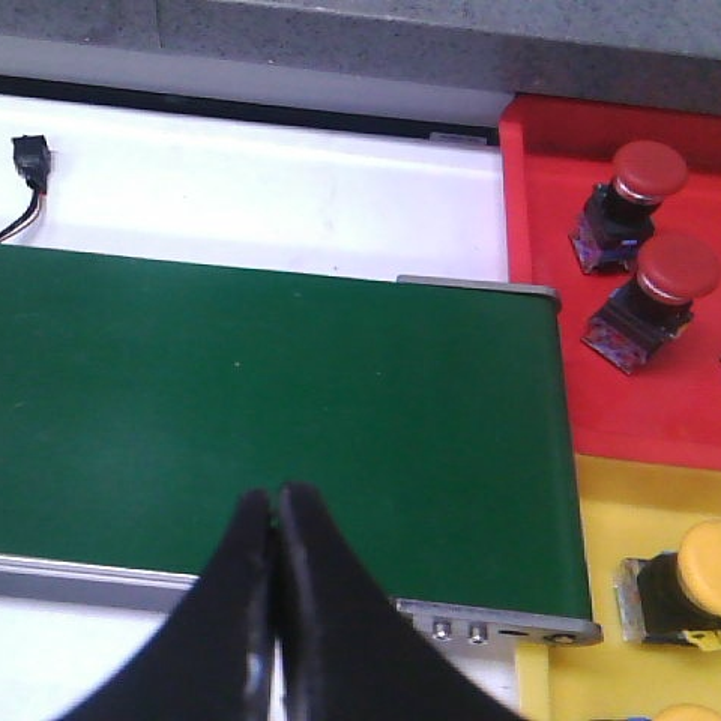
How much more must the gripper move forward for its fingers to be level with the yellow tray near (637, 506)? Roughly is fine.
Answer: That'd be 22 cm.
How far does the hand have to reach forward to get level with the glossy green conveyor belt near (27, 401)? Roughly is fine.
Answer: That'd be 19 cm.
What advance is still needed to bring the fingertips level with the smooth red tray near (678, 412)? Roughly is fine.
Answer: Approximately 26 cm.
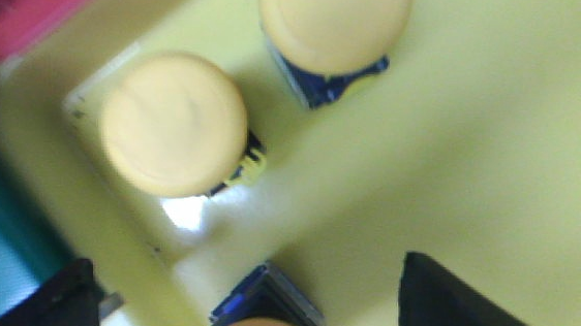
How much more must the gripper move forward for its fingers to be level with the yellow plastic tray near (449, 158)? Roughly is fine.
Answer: That'd be 9 cm.
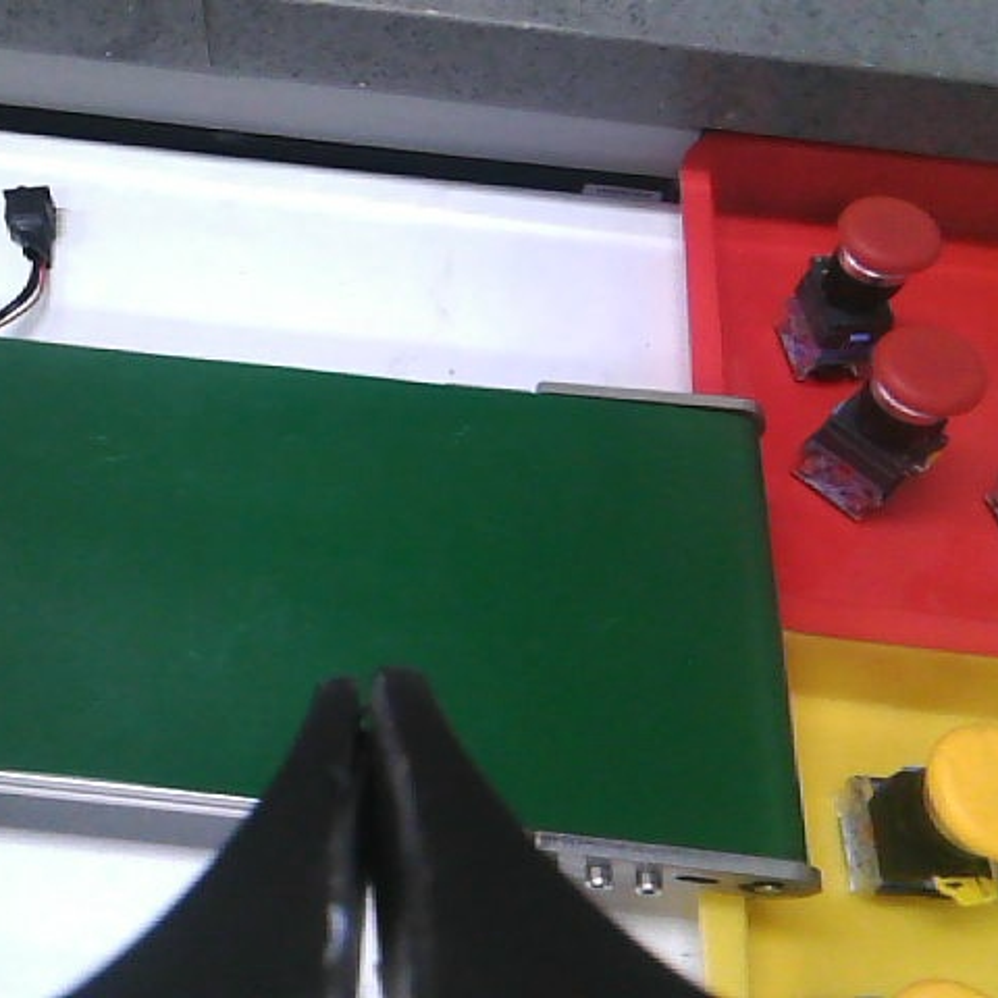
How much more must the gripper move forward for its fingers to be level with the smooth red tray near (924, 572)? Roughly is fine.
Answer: That'd be 26 cm.
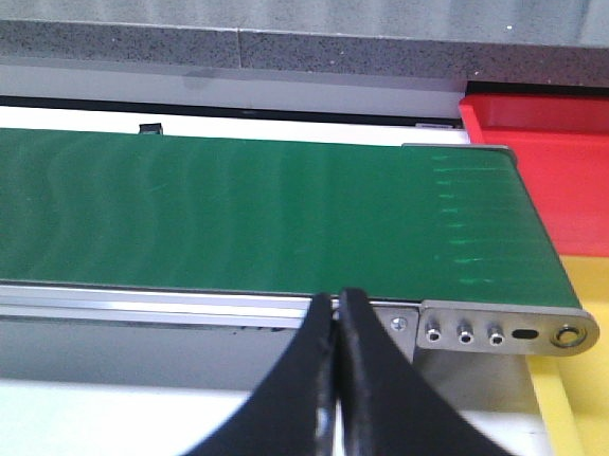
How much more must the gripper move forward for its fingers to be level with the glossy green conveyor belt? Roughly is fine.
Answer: That'd be 17 cm.
